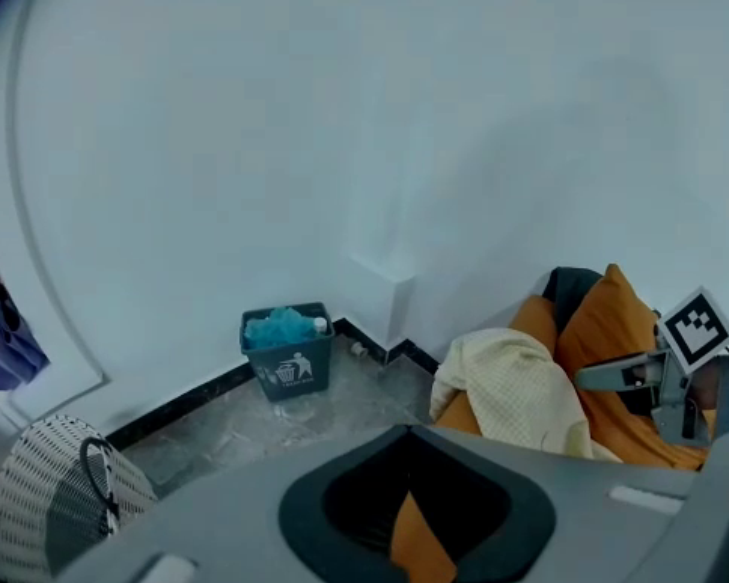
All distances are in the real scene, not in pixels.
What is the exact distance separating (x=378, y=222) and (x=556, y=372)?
2.262ft

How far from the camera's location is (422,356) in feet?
3.010

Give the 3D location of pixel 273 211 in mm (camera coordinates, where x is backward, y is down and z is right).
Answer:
(-619, -221, -254)

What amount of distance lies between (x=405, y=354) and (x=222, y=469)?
810 mm

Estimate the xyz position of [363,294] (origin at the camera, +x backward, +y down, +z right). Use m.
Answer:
(-0.886, 0.011, -0.004)

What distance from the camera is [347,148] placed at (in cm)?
66.3

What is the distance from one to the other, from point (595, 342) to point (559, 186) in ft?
1.193

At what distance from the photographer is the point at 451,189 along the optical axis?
1.982 ft

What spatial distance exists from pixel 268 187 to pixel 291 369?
507mm

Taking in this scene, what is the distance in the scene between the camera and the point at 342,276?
909mm

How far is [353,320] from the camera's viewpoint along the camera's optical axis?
3.276 ft

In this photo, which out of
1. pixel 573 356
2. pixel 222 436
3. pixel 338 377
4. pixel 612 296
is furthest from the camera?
pixel 338 377

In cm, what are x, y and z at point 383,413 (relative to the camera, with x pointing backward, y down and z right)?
(-74.8, 43.7, 5.6)

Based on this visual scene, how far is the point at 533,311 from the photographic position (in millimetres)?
404

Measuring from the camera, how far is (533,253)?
479 mm

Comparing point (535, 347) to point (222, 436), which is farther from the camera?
point (222, 436)

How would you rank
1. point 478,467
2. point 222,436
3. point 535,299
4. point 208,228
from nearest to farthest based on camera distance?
point 478,467 → point 535,299 → point 208,228 → point 222,436

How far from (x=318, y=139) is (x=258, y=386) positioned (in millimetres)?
823

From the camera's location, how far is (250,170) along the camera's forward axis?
20.80 inches

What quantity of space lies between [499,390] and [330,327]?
52.9 centimetres

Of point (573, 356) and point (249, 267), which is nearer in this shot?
point (573, 356)

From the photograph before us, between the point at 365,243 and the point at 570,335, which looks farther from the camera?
the point at 365,243

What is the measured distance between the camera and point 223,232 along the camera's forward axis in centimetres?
55.4
